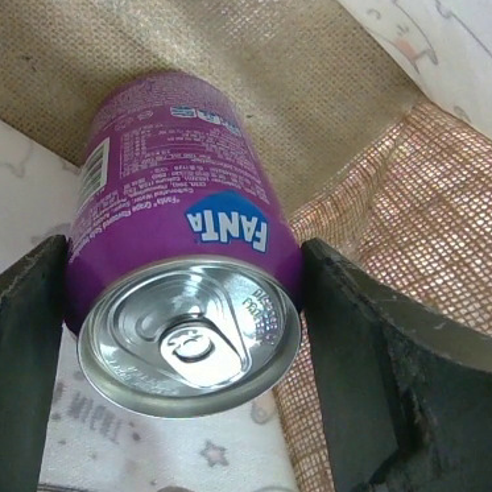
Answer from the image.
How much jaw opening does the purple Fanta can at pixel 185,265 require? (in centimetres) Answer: 5.7 centimetres
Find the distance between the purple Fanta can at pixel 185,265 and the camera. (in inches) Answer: 4.4 inches
